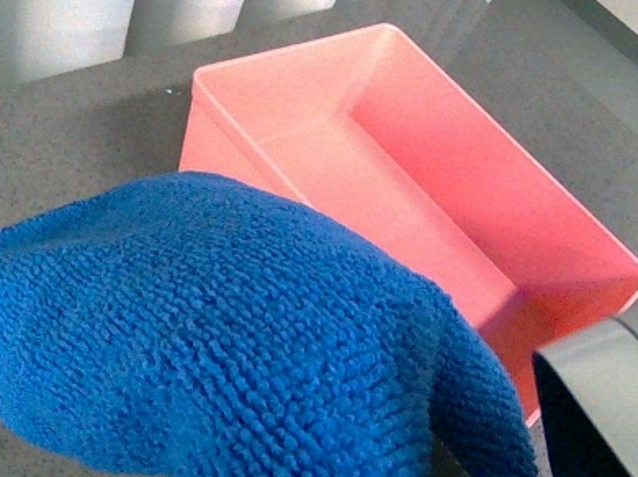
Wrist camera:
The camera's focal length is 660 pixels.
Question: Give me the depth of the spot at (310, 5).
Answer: 77.2cm.

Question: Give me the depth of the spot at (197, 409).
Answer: 7.3cm.

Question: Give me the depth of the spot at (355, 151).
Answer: 66.6cm.

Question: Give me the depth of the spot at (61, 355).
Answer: 10.0cm.

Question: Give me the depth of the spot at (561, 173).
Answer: 80.5cm.

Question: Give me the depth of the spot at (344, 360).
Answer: 7.5cm.

